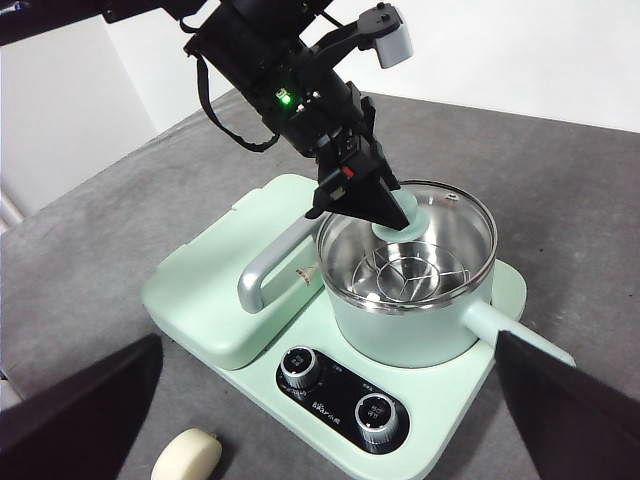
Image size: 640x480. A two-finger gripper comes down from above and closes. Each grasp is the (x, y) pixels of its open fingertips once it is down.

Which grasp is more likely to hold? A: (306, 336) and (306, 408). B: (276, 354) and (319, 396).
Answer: B

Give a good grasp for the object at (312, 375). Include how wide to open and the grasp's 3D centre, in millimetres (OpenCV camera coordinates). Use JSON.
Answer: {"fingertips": [[279, 342], [328, 400]], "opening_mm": 82, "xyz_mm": [-24, 121, 417]}

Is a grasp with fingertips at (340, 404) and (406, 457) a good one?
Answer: Yes

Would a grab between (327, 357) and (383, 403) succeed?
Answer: No

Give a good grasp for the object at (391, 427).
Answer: [[345, 429], [409, 413]]

